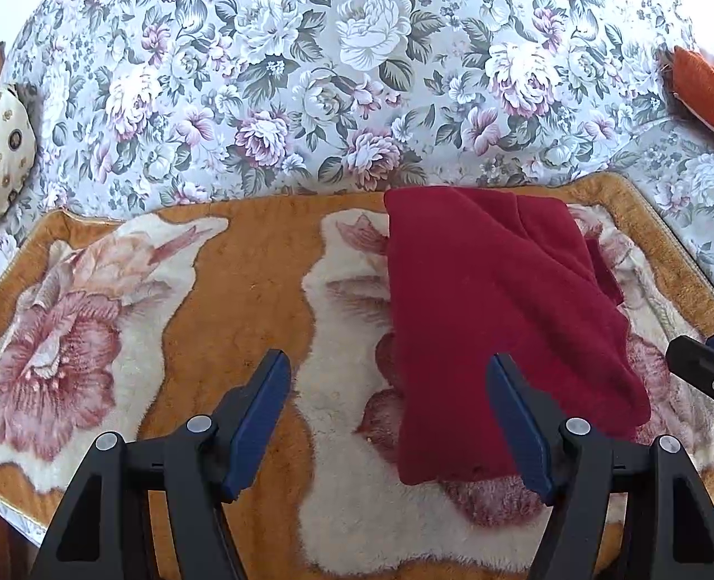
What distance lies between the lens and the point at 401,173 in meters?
0.454

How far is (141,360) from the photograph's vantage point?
0.280 metres

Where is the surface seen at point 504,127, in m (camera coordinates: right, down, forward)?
(0.202, -0.225, 0.407)

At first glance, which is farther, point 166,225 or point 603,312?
point 166,225

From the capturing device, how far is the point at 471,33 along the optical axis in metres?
0.362

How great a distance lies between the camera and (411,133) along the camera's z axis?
42.0 centimetres

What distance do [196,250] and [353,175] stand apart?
23.1cm

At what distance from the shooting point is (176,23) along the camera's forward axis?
1.150ft

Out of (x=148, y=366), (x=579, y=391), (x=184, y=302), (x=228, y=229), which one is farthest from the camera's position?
(x=228, y=229)

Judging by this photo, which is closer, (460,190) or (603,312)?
(603,312)

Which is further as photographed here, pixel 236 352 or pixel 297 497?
pixel 236 352

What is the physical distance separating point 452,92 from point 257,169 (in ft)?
0.947

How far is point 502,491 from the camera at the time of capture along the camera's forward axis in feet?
0.608

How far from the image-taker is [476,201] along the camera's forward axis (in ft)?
0.967

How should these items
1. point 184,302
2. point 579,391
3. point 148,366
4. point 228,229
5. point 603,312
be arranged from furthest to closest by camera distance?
point 228,229 → point 184,302 → point 148,366 → point 603,312 → point 579,391

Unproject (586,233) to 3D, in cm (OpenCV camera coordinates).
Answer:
(27.8, -6.7, 34.8)

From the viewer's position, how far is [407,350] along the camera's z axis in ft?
0.707

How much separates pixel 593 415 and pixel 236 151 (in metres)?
0.491

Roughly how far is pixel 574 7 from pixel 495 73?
0.650ft

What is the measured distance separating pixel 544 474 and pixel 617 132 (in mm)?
556

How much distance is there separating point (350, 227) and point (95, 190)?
463 mm

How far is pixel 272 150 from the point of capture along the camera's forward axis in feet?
1.424

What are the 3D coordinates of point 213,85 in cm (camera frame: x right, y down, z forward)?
(-21.4, -28.8, 40.0)
